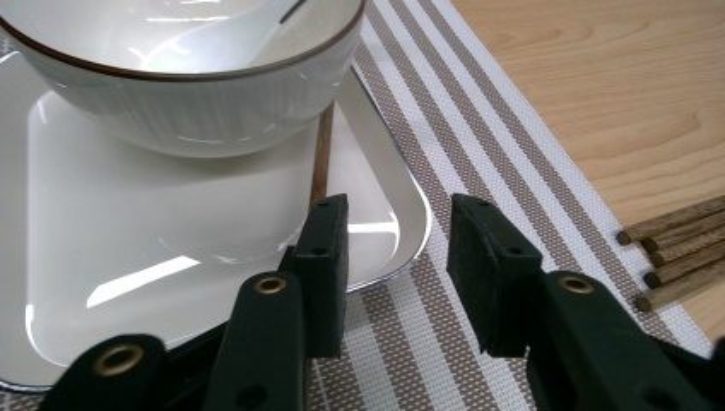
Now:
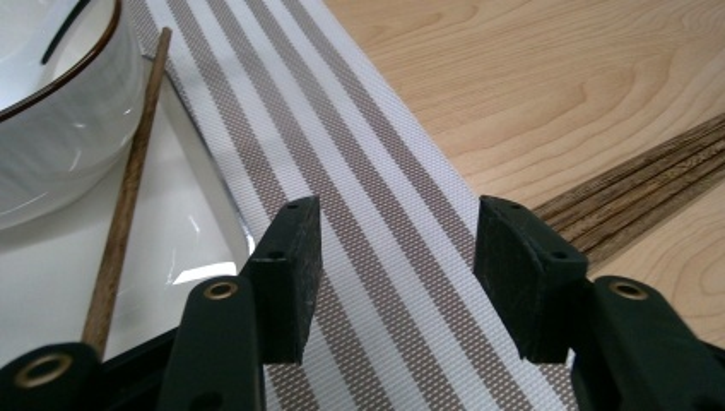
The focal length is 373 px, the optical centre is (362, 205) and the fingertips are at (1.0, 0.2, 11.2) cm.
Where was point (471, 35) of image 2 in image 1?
[588, 53]
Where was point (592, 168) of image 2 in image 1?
[708, 190]
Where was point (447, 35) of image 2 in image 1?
[566, 50]
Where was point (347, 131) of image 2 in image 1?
[484, 123]
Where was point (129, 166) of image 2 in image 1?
[324, 121]
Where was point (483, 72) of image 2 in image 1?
[601, 89]
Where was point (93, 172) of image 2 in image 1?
[303, 123]
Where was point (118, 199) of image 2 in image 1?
[318, 146]
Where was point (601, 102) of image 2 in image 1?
[714, 131]
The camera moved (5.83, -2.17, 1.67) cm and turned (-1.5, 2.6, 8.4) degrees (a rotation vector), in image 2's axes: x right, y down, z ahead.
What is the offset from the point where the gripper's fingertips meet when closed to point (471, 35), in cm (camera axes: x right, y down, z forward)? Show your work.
Same point in image 1: (588, 53)
Lens distortion: small
Without the rotation = (588, 53) rotated by (1.5, -2.6, -8.4) degrees = (543, 16)
Shift in x = 543 - 471 = 72 px
Pixels from centre = 543 - 362 = 181 px
Depth = (focal length * move right - pixels from centre * move ahead) / shift = (373 * 5.83 - 181 * 1.67) / 72 = (2174.59 - 302.27) / 72 = 1872.32 / 72 = 26.0 cm
Right of the camera ~ 7.6 cm
Down from the camera ~ -12.0 cm
Offset = (right, down, depth) - fingertips = (7.6, -12.0, 26.0) - (1.0, 0.2, 11.2) = (6.6, -12.2, 14.8) cm
Between the fingers? no
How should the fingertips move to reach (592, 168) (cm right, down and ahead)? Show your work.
Same point in image 1: (708, 190)
Lens distortion: small
Without the rotation = (708, 190) rotated by (1.5, -2.6, -8.4) degrees = (673, 134)
Shift in x = 673 - 592 = 81 px
Pixels from centre = 673 - 362 = 311 px
Depth = (focal length * move right - pixels from centre * move ahead) / shift = (373 * 5.83 - 311 * 1.67) / 81 = (2174.59 - 519.37) / 81 = 1655.22 / 81 = 20.4 cm
Right of the camera = (x - centre x) * depth / focal length = (592 - 362) * 20.4 / 373 = 12.6 cm
Down from the camera = (y - centre y) * depth / focal length = (168 - 205) * 20.4 / 373 = -2.0 cm
Offset = (right, down, depth) - fingertips = (12.6, -2.0, 20.4) - (1.0, 0.2, 11.2) = (11.6, -2.2, 9.2) cm
Between the fingers? no
